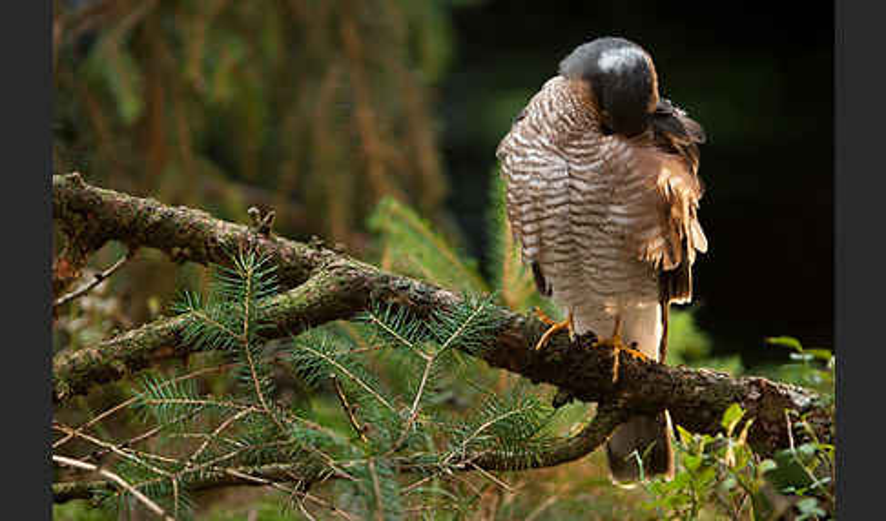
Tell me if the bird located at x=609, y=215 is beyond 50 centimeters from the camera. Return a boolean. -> True
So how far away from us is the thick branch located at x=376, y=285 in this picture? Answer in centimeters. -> ~97.8 centimeters
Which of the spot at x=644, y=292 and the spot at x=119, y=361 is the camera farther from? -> The spot at x=644, y=292
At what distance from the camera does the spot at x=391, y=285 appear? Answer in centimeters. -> ~98.0 centimeters
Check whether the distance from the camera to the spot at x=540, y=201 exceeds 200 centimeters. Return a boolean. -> False
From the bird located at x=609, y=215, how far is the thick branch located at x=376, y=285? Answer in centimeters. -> ~19.4 centimeters
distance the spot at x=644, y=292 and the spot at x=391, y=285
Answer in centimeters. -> ~23.8 centimeters
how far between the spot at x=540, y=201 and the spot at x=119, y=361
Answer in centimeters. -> ~32.5 centimeters
